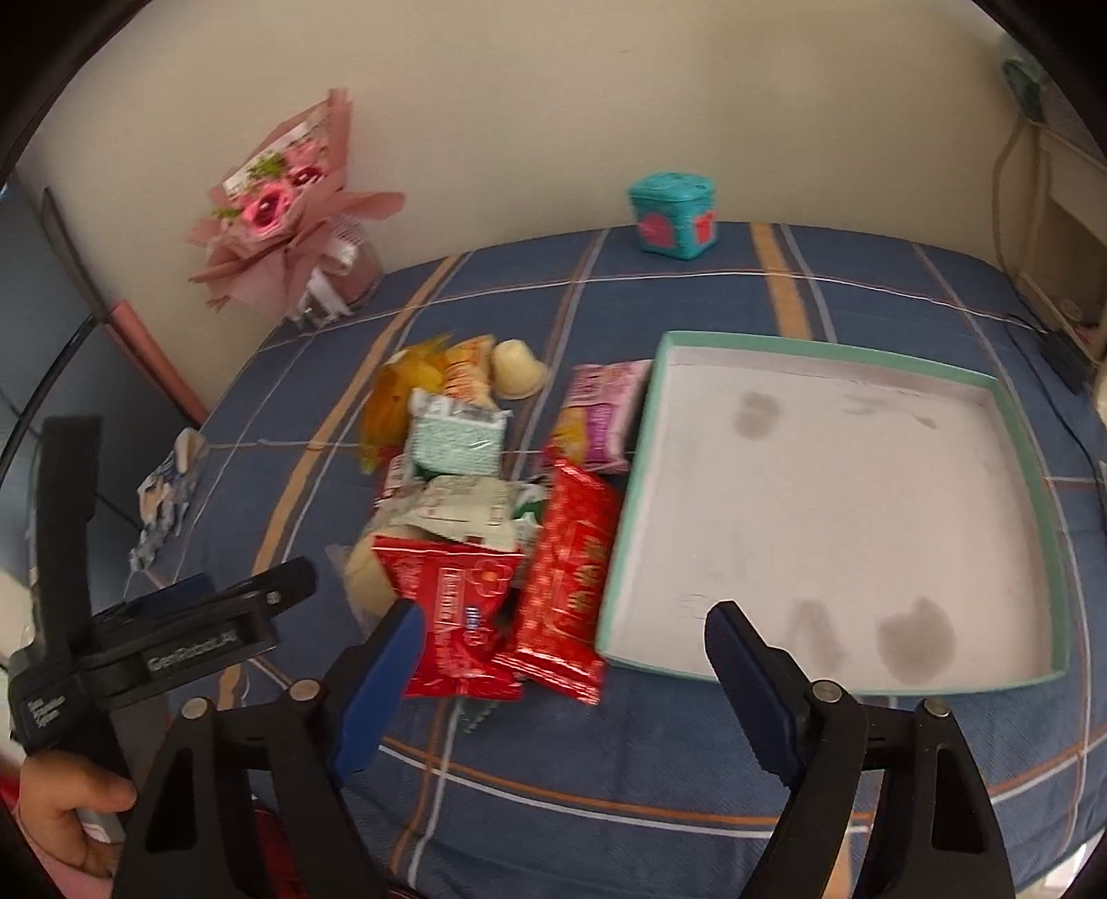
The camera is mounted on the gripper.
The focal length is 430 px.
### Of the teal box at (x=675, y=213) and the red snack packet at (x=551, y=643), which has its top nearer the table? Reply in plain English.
The red snack packet is less tall.

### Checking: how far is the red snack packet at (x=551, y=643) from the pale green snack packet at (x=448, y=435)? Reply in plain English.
Close to 6.0 inches.

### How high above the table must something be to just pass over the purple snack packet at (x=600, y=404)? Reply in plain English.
It reaches 1.3 inches.

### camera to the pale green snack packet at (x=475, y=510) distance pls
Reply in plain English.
8.6 inches, roughly.

